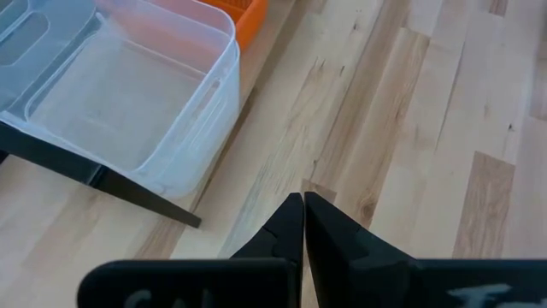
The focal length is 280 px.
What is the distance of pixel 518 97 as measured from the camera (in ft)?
1.149

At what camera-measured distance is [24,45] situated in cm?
26.4

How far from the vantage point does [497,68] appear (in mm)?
366

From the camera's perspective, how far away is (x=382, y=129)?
1.090ft

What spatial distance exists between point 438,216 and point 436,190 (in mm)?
30

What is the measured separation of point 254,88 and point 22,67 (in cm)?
23.8

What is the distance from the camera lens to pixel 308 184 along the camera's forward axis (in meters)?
0.308

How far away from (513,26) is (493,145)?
20.1 cm

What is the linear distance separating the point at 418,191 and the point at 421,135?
0.230 ft

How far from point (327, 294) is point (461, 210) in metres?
0.296

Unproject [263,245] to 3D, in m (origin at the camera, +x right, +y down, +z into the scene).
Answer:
(-0.003, 0.020, 0.065)

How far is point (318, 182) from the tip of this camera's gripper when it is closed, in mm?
203

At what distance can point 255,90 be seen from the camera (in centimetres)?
35.0

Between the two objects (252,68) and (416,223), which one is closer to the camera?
(416,223)

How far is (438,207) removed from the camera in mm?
300

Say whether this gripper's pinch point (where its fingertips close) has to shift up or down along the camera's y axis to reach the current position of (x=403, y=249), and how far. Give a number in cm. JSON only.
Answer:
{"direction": "down", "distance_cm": 7.6}

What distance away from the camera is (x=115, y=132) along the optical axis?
0.312m

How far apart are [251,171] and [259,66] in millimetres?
144

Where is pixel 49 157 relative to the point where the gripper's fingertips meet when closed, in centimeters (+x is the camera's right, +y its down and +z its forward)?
(-12.0, -1.9, 2.3)

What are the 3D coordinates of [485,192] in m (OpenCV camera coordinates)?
(0.235, 0.039, 0.306)

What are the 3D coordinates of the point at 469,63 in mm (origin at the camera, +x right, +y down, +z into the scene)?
(261, -126, 368)

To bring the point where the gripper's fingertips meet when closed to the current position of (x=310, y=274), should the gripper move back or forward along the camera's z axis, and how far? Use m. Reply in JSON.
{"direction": "forward", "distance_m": 0.166}

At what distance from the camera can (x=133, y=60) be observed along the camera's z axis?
1.052 feet

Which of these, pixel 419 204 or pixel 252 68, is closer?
pixel 419 204
